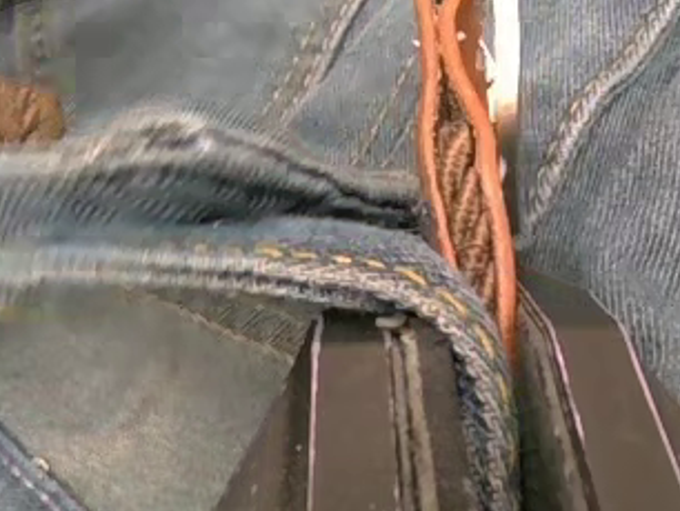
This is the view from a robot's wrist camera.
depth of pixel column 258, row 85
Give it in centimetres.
18.8 centimetres
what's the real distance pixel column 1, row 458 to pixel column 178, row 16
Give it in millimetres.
113 millimetres
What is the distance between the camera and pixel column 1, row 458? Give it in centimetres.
15.2 centimetres
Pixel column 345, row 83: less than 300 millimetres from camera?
yes
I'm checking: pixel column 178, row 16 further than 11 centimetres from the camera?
yes
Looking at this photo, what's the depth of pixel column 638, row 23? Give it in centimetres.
13.1 centimetres
